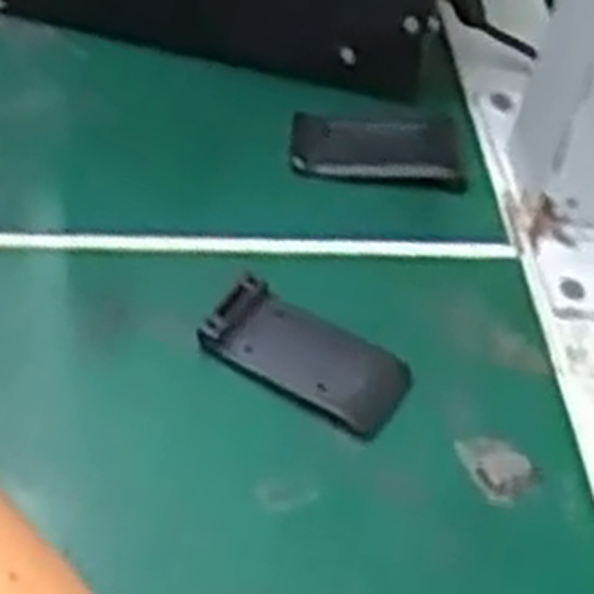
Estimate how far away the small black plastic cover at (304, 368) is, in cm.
37.9
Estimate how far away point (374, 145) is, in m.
0.442
